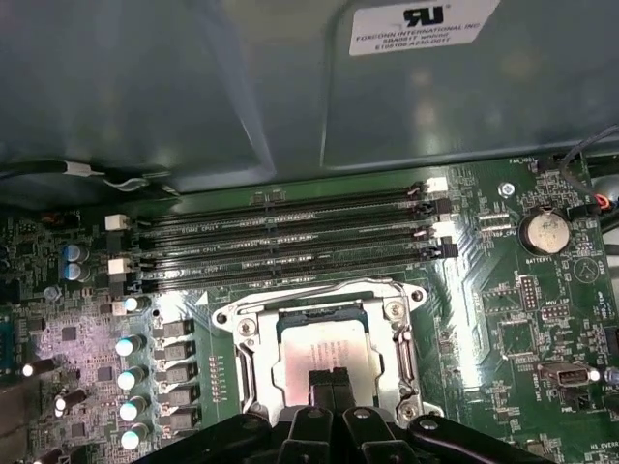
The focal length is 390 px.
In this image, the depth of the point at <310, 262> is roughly 18.5 centimeters.
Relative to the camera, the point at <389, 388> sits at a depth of 17.4 centimeters.
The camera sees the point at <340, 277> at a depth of 18.5 centimeters.
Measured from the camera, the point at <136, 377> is 17.6 centimeters away.
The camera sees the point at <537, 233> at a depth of 18.2 centimeters.
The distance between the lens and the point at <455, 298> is 18.5 centimeters.
